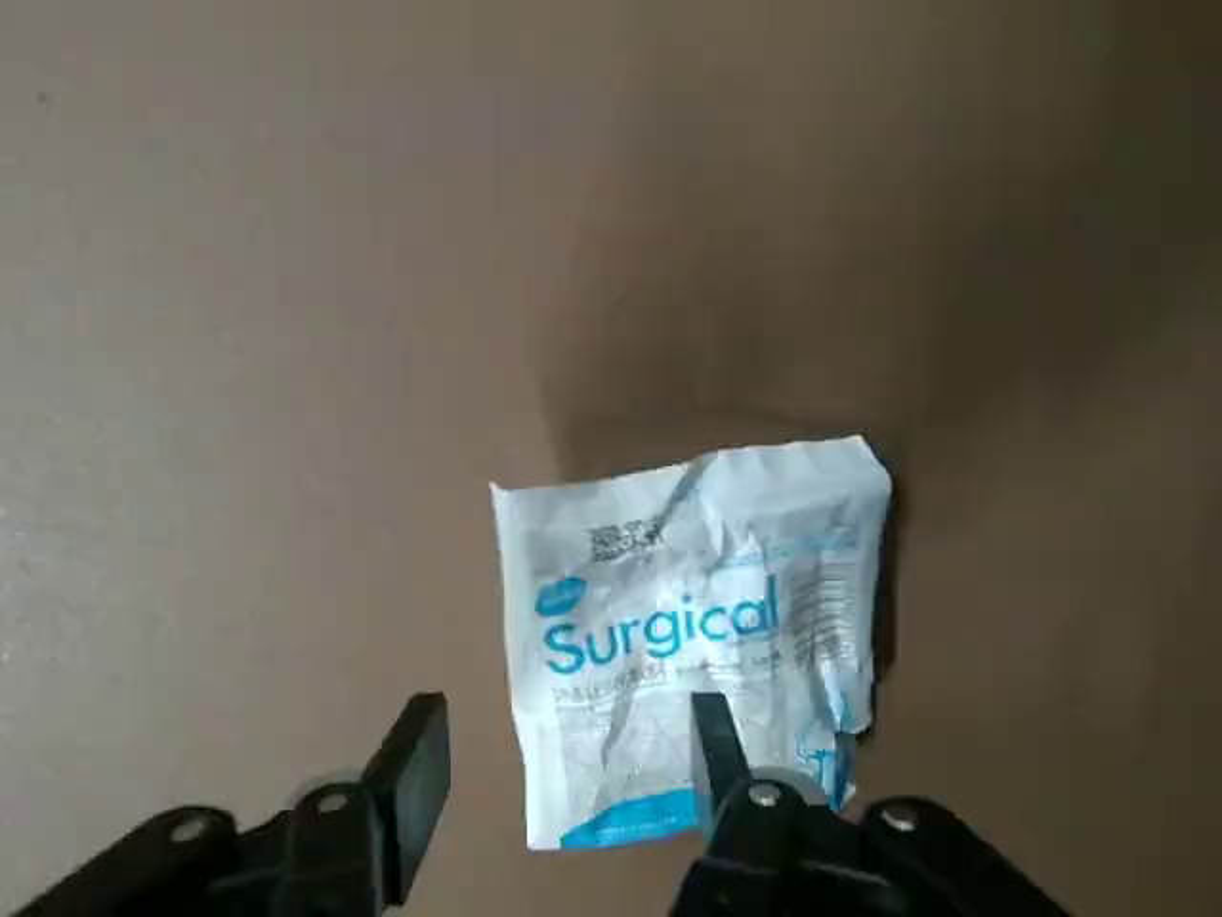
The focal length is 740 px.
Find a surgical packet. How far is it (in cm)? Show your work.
Pixel: (692, 633)
Edge pixels: (506, 667), (874, 624)
Span in pixels = sqrt((874 - 506)**2 + (667 - 624)**2) = 371 px
Real span ~ 8.7 cm
Distance from the camera = focal length * real span / span in pixels = 740 * 8.7 / 371 = 17.4 cm
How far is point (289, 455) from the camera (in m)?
0.16
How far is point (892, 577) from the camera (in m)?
0.20
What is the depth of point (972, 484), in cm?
19.2
